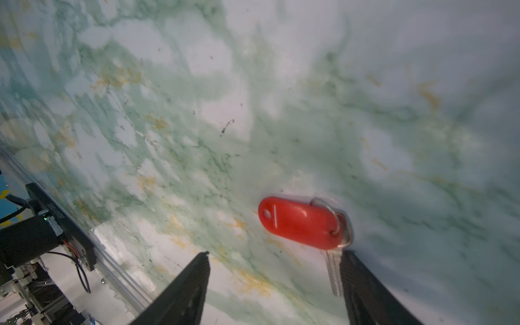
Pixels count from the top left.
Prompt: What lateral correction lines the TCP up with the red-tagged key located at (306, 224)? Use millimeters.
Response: 17 mm right

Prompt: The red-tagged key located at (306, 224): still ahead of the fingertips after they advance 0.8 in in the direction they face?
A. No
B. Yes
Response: A.

